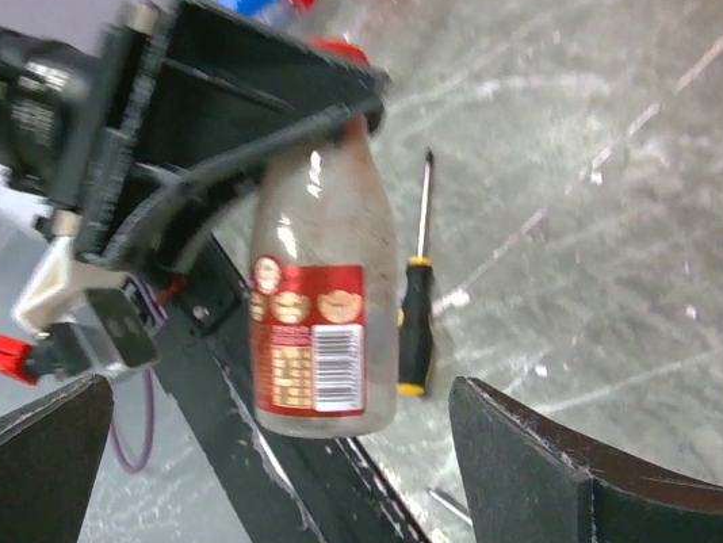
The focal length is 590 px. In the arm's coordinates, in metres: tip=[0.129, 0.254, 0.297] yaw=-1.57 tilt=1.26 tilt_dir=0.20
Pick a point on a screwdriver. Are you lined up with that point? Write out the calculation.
Screwdriver: at (417, 341)
Going straight down, the gripper lands at: (529, 464)
Offset right in the picture ~ -0.061 m
Offset up in the picture ~ 0.086 m
Picture right, in the arm's axes = (cos(yaw), sin(yaw)) = (cos(-1.57), sin(-1.57)) = (0.001, -1.000)
Picture up, in the arm's axes = (-sin(yaw), cos(yaw)) = (1.000, 0.001)
Move = offset right * picture right + offset up * picture up = -0.061 * (0.001, -1.000) + 0.086 * (1.000, 0.001) = (0.086, 0.061) m
Goal = tip + move = (0.129, 0.254) + (0.086, 0.061) = (0.215, 0.315) m
Length of the move = sqrt(0.086**2 + 0.061**2) = 0.105 m
Lined up (within 0.02 m)? 0.105 >= 0.02, so no
